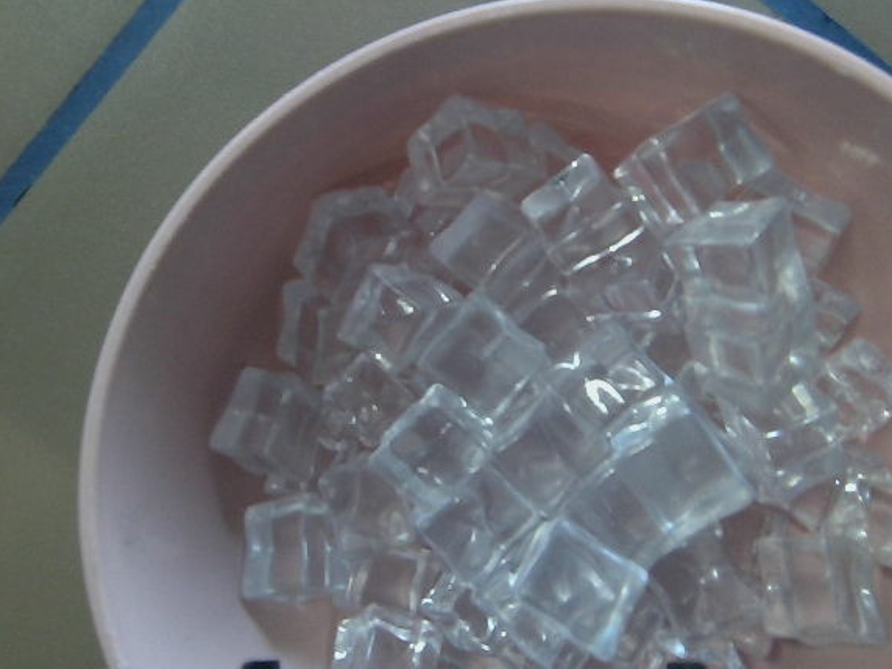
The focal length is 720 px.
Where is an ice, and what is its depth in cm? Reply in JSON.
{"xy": [287, 529], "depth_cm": 19.6}
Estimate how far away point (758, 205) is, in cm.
17.0
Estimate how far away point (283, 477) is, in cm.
19.8
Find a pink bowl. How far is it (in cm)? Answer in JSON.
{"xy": [610, 67], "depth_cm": 15.8}
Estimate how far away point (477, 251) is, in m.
0.18
